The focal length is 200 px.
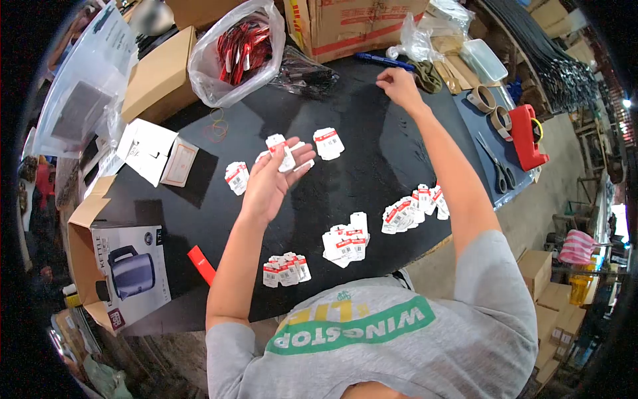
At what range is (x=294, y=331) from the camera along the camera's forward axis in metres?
0.23

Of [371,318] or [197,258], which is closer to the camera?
[371,318]

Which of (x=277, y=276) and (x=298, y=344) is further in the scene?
(x=277, y=276)

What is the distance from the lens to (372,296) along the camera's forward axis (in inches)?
10.78

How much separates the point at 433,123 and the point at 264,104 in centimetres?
35.5

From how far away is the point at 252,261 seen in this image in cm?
29.8

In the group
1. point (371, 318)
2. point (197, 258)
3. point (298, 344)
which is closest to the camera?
point (298, 344)

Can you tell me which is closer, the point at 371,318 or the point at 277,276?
the point at 371,318

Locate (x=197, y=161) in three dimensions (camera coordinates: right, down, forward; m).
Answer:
(-0.308, -0.083, 0.394)

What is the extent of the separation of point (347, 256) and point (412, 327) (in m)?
0.21

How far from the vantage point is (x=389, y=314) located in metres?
0.23

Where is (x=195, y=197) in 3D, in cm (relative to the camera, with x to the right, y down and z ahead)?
(-30.3, 0.2, 38.4)

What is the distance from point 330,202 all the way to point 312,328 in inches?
9.56

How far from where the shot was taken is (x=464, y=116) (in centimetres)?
43.6

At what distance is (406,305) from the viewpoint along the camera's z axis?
0.764 ft

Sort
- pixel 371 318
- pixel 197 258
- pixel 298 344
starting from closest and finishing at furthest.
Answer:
pixel 298 344 → pixel 371 318 → pixel 197 258

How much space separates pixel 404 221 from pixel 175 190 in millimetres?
528

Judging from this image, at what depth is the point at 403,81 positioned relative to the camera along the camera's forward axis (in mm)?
337

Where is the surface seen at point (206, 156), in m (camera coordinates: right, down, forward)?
(-0.285, -0.092, 0.400)

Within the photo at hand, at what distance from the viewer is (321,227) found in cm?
40.6

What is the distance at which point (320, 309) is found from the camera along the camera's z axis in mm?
269

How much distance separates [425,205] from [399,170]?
0.10 m

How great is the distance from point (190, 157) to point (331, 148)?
12.70 inches
